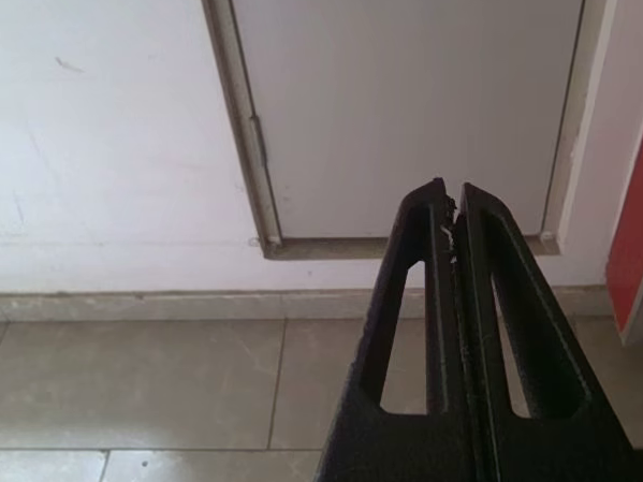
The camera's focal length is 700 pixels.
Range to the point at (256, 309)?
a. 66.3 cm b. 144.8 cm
b
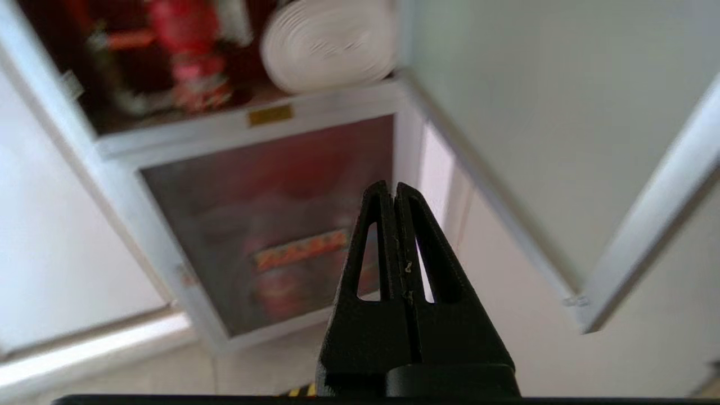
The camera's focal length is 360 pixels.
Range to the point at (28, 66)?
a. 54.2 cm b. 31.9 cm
a
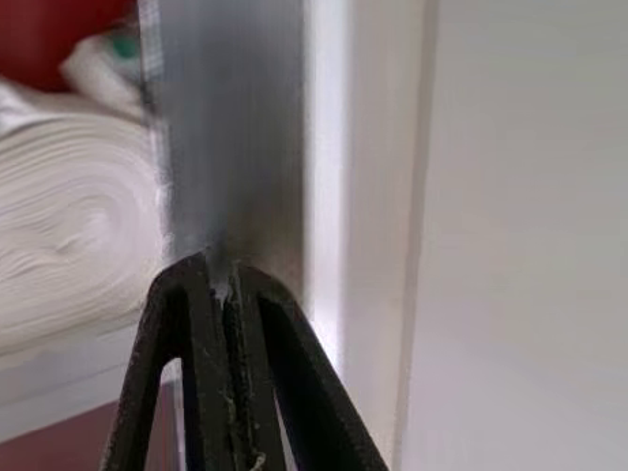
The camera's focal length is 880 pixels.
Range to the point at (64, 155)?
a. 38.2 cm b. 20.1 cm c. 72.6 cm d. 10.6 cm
c
